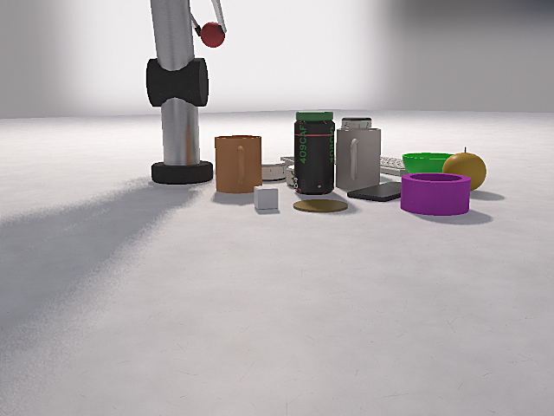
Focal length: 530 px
<question>which one closer to camera, the mug at (238, 163) or the spot at (278, 148)?</question>
<answer>mug at (238, 163)</answer>
<question>How much distance separates the camera from the jar at (314, 152), in centimeters? Just the number.</question>
<answer>90.6</answer>
<question>Which one is closer to the lens, the block at (266, 198) or the spot at (164, 126), in this image?</question>
<answer>block at (266, 198)</answer>
<question>Which is closer: the spot at (210, 146), the spot at (133, 406)?</question>
<answer>spot at (133, 406)</answer>
<question>quick check: the spot at (440, 169) or the spot at (307, 228) closer to cam?</question>
<answer>spot at (307, 228)</answer>
<question>From the camera, how far is the spot at (206, 170), in centimeters? Just the number.</question>
<answer>107.3</answer>
